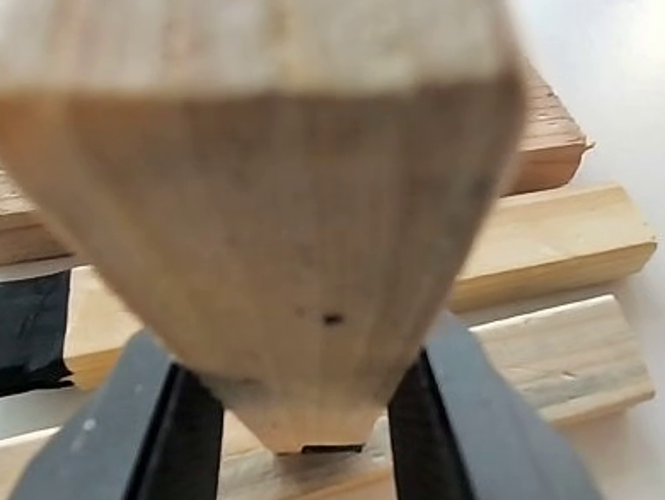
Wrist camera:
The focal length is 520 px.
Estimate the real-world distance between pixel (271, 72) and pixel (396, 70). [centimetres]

0.8 centimetres

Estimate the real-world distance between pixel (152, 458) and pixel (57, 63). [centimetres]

4.4 centimetres

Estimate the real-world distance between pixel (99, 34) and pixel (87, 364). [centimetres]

12.5 centimetres

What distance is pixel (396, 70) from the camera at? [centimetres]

3.3 centimetres

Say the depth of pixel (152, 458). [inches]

2.3 inches

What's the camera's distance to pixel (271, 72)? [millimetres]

33 millimetres

